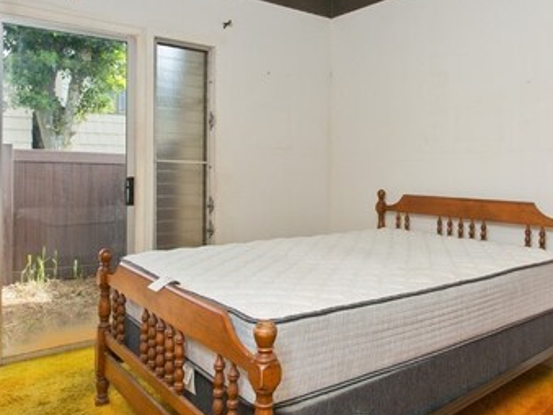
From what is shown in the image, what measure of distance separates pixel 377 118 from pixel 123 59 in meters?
1.93

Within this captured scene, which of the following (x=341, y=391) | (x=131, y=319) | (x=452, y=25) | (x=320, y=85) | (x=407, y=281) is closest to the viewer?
(x=341, y=391)

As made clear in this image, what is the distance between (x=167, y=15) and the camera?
347 centimetres

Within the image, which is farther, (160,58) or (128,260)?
(160,58)

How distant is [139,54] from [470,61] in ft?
7.32

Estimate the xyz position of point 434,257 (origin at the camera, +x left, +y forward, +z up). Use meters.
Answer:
(-0.83, 2.55, -0.26)

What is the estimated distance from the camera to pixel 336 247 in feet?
9.73

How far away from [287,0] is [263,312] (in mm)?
3172

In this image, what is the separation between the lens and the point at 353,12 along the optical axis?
4076 millimetres

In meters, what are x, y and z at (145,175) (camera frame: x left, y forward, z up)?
(0.87, 3.48, 0.23)

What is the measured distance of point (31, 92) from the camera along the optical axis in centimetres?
316

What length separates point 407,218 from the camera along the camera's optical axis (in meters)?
3.64

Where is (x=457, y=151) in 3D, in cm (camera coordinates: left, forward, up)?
(-124, 328, 39)

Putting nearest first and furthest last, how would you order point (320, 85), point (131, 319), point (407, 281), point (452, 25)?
point (407, 281)
point (131, 319)
point (452, 25)
point (320, 85)

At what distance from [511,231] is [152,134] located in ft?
8.00

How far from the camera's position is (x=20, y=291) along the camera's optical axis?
10.7 ft

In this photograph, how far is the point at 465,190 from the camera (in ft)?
10.6

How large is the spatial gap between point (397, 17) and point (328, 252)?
202 cm

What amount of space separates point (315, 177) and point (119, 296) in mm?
2232

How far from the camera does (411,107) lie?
359 cm

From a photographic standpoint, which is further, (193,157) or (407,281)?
(193,157)

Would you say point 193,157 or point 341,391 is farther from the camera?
point 193,157

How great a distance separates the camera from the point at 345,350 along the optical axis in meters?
1.66
